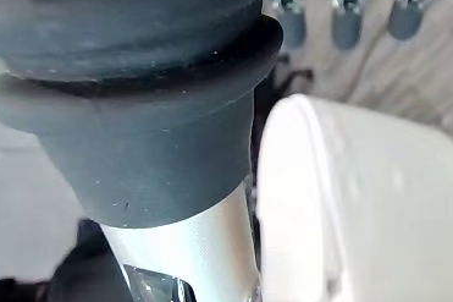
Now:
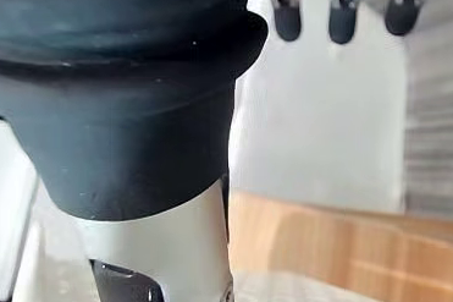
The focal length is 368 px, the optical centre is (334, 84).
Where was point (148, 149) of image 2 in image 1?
on the gripper
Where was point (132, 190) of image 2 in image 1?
on the gripper
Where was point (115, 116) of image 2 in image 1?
on the gripper
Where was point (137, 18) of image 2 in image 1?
on the gripper
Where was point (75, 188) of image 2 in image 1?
on the gripper
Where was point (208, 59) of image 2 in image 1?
on the gripper
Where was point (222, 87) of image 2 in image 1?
on the gripper
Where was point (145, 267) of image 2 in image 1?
on the gripper
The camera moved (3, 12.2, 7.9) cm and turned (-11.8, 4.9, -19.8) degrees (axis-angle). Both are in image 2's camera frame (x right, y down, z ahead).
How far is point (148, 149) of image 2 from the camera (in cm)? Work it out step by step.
Match in image 1: it moves with the camera, so can't triangulate
Estimated depth: about 5.5 cm
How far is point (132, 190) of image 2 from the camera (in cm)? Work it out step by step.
Match in image 1: it moves with the camera, so can't triangulate
Estimated depth: about 5.7 cm
